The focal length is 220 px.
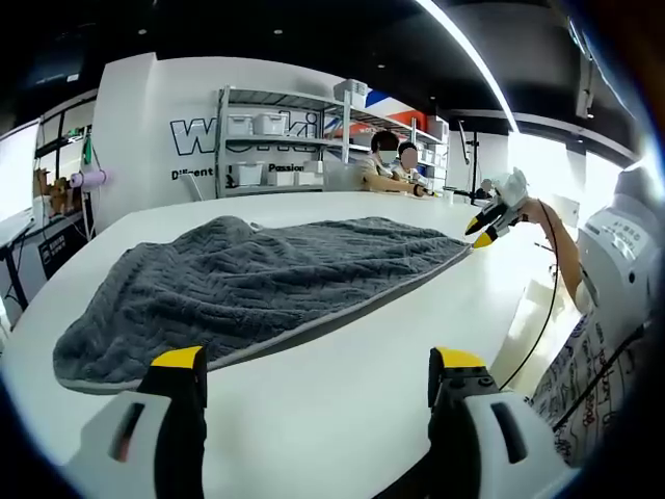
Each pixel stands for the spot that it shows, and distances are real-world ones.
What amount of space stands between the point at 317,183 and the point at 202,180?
1579 millimetres

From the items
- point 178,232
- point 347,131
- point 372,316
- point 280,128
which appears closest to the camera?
point 372,316

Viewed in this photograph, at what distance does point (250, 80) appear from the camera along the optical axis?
90.90 inches

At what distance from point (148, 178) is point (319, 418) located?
10.159ft

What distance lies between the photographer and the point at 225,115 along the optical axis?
183.3 centimetres

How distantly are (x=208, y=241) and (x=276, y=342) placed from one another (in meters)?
0.236

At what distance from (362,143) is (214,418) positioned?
3.497 metres

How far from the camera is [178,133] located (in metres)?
2.055

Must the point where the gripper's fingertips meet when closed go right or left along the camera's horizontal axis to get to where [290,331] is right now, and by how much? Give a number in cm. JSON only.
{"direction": "left", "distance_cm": 2.8}

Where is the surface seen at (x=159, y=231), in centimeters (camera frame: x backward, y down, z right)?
(-46.5, -5.3, -45.4)

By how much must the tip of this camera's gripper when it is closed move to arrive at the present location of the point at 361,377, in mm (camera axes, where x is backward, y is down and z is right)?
(-17, 43, 27)

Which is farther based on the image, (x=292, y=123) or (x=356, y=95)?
(x=292, y=123)

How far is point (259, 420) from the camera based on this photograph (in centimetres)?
10.1

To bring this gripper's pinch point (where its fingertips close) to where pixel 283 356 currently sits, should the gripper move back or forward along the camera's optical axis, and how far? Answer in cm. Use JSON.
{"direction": "forward", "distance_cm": 3.4}

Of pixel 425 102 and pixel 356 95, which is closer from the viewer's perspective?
pixel 356 95

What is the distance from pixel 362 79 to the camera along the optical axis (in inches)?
116.04

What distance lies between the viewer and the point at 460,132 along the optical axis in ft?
4.931

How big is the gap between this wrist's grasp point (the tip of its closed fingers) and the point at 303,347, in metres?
0.056

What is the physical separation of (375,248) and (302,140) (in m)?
2.428

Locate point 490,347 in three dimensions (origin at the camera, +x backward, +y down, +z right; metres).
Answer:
(-0.155, 0.095, 0.160)

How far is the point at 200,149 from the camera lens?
2.334 m

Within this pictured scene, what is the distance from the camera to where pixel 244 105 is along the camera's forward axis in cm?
239.5

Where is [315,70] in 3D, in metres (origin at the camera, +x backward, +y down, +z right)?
(-2.644, -2.910, -0.192)

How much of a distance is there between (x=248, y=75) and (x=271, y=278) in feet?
11.252

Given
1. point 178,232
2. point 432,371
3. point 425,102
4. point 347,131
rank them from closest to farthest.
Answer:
point 432,371, point 178,232, point 347,131, point 425,102

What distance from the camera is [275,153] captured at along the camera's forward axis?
3.016 meters

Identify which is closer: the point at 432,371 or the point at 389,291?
the point at 432,371
